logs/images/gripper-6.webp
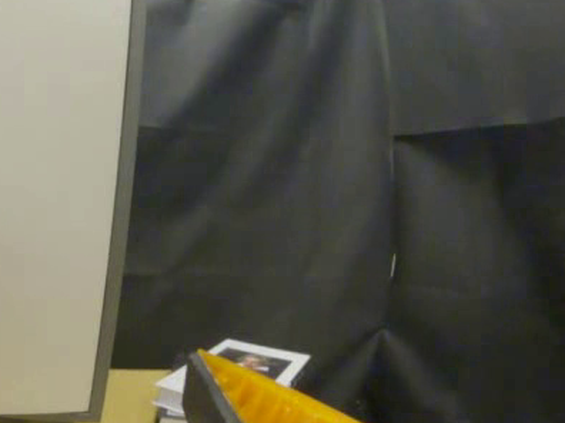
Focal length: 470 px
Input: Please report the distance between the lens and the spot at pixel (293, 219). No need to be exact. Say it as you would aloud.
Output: One hundred thirteen centimetres
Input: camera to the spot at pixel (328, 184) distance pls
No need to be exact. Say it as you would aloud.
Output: One hundred sixteen centimetres
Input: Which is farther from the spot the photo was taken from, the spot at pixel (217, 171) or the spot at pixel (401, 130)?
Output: The spot at pixel (401, 130)
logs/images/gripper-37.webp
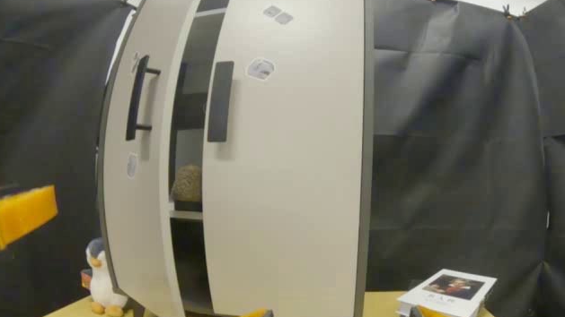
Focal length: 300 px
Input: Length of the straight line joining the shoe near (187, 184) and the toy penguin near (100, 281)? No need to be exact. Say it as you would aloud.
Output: Forty-four centimetres
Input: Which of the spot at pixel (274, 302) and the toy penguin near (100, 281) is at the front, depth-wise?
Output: The spot at pixel (274, 302)
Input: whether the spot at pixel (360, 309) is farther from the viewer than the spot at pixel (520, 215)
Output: Nope
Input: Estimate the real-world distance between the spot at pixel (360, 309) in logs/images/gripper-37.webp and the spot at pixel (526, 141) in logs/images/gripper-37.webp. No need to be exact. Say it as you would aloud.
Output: Ninety-six centimetres
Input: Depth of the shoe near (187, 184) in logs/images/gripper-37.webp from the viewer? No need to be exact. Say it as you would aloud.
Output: Forty-six centimetres
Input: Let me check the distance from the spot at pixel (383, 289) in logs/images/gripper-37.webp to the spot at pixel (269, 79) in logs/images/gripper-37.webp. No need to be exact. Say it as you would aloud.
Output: Ninety-one centimetres
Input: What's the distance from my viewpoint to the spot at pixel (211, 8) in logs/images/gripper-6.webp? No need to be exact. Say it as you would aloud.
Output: Ninety-nine centimetres
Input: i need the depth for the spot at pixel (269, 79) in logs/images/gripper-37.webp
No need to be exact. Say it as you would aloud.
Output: Forty-five centimetres
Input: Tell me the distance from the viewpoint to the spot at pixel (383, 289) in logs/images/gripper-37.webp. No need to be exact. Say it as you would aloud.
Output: Ninety-one centimetres
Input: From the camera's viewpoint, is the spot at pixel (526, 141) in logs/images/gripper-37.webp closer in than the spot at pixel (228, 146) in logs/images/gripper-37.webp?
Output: Nope
